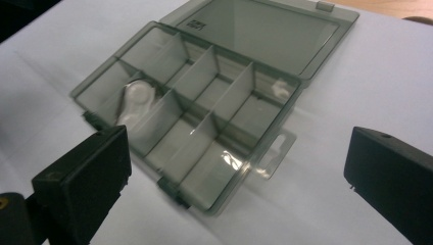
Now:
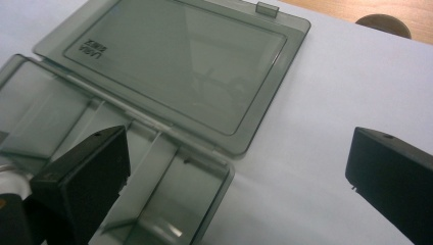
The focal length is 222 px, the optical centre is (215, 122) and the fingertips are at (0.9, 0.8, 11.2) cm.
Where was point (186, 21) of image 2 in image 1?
[262, 13]
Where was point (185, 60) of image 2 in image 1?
[260, 36]
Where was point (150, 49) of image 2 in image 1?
[236, 27]
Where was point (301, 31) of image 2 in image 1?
[350, 20]
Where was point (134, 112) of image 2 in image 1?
[224, 61]
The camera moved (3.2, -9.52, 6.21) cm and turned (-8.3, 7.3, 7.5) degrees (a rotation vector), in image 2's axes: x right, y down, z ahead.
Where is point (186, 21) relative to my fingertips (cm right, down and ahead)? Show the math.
In image 1: (262, 13)
Lens distortion: small
Corrected for the turn = (262, 13) rotated by (8.3, -7.3, -7.5) degrees = (218, -32)
Disparity in y = -32 - 21 = -53 px
Pixels from centre = -32 - 122 = -154 px
Depth = (focal length * move down - pixels from centre * move ahead) / disparity = (222 * (-9.52) - (-154) * 6.21) / (-53) = (-2113.44 - (-956.34)) / (-53) = -1157.1 / (-53) = 21.8 cm
Right of the camera = (x - centre x) * depth / focal length = (186 - 215) * 21.8 / 222 = -2.8 cm
Down from the camera = (y - centre y) * depth / focal length = (21 - 122) * 21.8 / 222 = -9.9 cm
Offset = (right, down, depth) - fingertips = (-2.8, -9.9, 21.8) - (0.9, 0.8, 11.2) = (-3.7, -10.7, 10.6) cm
Would closing now pinch that exact spot? no
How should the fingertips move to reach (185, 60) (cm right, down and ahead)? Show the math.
In image 1: (260, 36)
Lens distortion: small
Corrected for the turn = (260, 36) rotated by (8.3, -7.3, -7.5) degrees = (219, -5)
Disparity in y = -5 - 60 = -65 px
Pixels from centre = -5 - 122 = -127 px
Depth = (focal length * move down - pixels from centre * move ahead) / disparity = (222 * (-9.52) - (-127) * 6.21) / (-65) = (-2113.44 - (-788.67)) / (-65) = -1324.77 / (-65) = 20.4 cm
Right of the camera = (x - centre x) * depth / focal length = (185 - 215) * 20.4 / 222 = -2.8 cm
Down from the camera = (y - centre y) * depth / focal length = (60 - 122) * 20.4 / 222 = -5.7 cm
Offset = (right, down, depth) - fingertips = (-2.8, -5.7, 20.4) - (0.9, 0.8, 11.2) = (-3.7, -6.5, 9.2) cm
Would closing now pinch that exact spot? no
